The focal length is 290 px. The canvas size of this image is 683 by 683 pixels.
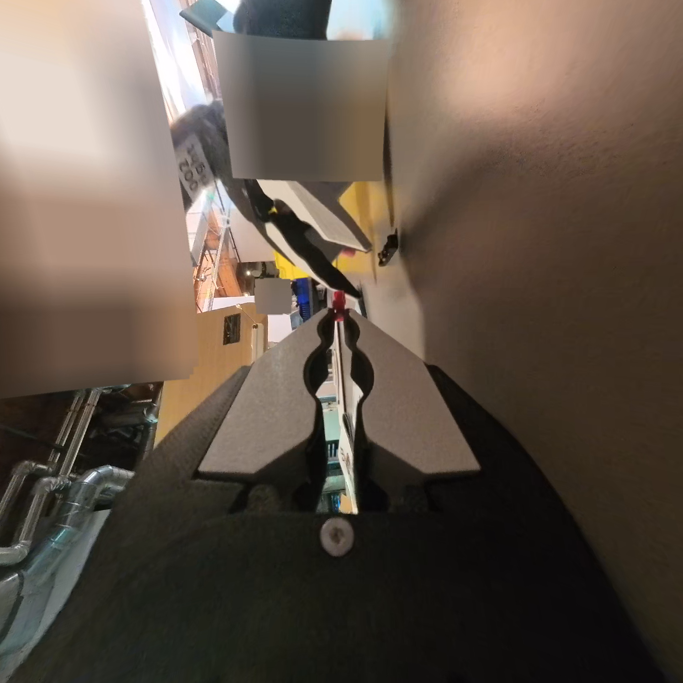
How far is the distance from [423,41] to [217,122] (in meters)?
0.142

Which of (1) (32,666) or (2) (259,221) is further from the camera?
(2) (259,221)

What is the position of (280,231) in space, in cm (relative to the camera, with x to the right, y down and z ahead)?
(-4.7, -8.5, 22.0)

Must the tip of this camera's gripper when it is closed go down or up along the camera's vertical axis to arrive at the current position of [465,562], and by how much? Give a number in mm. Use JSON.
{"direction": "down", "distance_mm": 52}

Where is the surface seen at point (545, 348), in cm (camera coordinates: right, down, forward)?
(4.4, 0.2, 6.2)

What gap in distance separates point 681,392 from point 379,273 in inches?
6.87

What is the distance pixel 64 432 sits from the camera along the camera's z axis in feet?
8.381

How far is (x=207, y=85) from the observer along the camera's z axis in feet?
15.822

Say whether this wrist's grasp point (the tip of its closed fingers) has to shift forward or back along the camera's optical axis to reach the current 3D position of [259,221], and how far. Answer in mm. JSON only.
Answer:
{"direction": "forward", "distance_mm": 84}

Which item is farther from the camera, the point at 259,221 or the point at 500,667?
the point at 259,221

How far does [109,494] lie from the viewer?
262.9cm

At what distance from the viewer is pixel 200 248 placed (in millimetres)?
4999

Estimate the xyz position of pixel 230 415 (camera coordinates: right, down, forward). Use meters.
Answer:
(-0.030, 0.020, 0.078)

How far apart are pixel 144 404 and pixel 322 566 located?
3.872 meters

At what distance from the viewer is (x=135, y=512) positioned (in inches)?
2.24

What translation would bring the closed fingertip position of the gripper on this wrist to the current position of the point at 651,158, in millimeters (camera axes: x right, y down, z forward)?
(44, -11, -111)

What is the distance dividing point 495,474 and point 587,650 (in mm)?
28

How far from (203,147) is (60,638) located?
0.877 ft

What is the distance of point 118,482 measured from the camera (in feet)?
8.343

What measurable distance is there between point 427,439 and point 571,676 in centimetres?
4.0

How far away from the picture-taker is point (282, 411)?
0.079 metres

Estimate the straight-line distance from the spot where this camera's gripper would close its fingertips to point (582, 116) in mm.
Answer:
113

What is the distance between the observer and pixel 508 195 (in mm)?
70

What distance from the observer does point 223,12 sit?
0.880 metres
